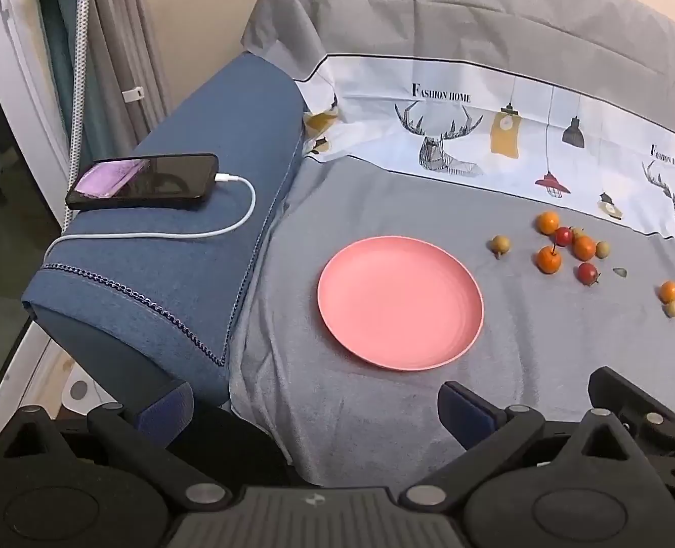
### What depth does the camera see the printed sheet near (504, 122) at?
690 mm.

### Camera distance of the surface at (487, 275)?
It's 499 mm away.

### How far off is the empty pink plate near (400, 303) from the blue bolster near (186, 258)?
That's roughly 255 mm.

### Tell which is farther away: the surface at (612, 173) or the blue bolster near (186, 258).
It would be the surface at (612, 173).

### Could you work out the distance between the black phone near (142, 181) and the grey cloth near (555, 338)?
That's roughly 518 mm.

